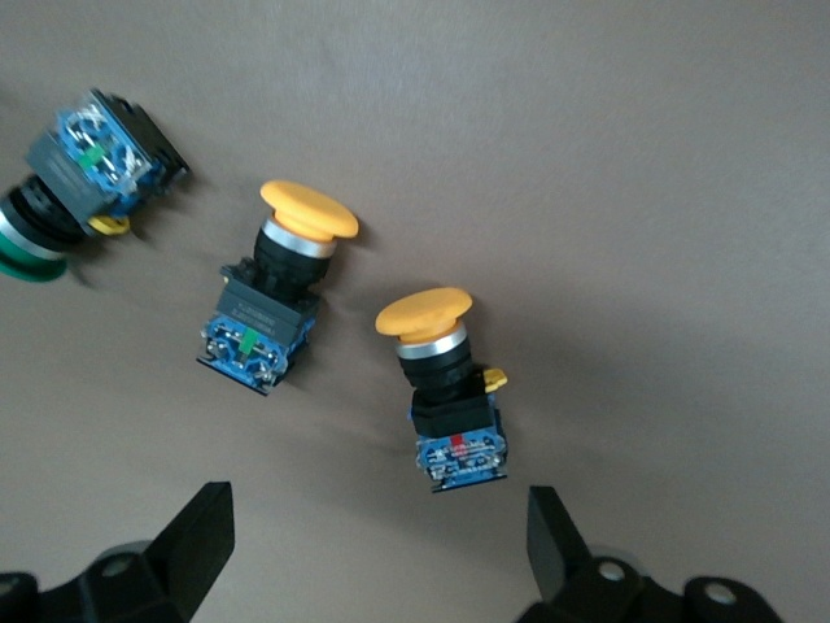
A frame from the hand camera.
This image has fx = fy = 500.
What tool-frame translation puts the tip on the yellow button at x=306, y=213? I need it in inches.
Left 1.1 inches, then up 3.7 inches, then forward 1.1 inches
